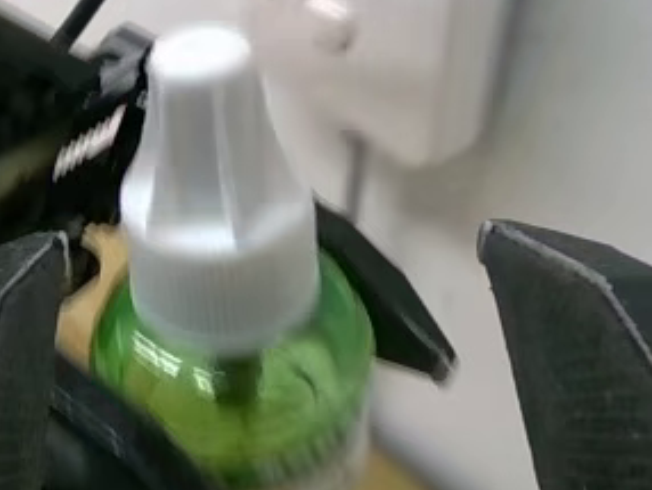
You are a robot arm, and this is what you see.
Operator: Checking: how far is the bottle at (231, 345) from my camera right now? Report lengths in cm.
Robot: It's roughly 13.9 cm from the lens.
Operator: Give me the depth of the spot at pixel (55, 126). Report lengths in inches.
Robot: 6.5 in from the camera.
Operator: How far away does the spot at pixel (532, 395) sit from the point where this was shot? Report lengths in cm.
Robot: Somewhere near 9.6 cm.
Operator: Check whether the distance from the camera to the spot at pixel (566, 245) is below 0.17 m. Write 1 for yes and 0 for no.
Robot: 1
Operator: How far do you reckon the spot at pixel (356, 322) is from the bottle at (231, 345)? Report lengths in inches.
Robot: I get 1.0 in.
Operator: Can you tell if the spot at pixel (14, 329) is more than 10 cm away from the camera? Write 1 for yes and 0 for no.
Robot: 0
